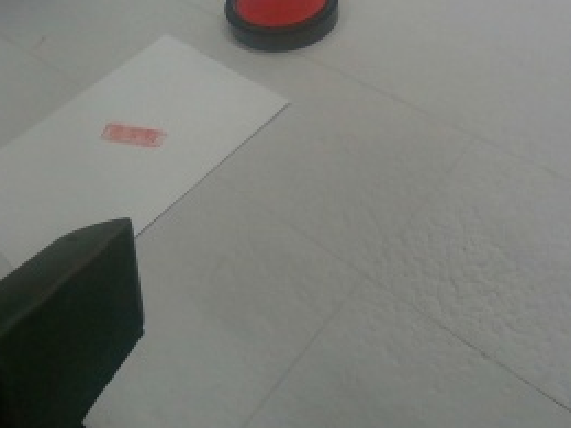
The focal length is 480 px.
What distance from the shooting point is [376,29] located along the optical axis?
0.28 m

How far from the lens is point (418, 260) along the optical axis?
0.638 feet

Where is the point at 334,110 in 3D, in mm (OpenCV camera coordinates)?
(26, -54, 247)

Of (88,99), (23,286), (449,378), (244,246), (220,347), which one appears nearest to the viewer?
(23,286)

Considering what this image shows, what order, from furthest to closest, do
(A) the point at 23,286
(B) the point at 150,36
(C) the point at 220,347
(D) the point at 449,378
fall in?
(B) the point at 150,36
(C) the point at 220,347
(D) the point at 449,378
(A) the point at 23,286

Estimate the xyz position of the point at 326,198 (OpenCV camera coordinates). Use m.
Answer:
(0.019, -0.007, 0.219)

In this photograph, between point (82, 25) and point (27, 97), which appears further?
point (82, 25)

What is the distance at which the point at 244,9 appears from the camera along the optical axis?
288 mm

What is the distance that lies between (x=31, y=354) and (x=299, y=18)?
0.25 m

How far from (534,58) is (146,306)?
9.19 inches

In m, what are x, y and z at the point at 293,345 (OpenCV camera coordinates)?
(0.003, 0.050, 0.184)

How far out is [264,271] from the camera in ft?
0.67

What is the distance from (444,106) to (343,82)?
2.21 inches

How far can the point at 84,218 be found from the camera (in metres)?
0.23

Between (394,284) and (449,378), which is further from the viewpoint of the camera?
(394,284)

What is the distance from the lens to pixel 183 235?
21.9 cm

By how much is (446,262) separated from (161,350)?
4.68 inches

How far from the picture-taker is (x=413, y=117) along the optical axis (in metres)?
0.24

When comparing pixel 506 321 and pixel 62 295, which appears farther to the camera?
pixel 506 321

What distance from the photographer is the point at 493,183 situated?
0.21 metres

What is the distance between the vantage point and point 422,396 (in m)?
0.17

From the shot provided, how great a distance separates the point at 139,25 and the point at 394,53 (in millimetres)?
165

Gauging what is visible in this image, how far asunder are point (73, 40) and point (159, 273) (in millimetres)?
188
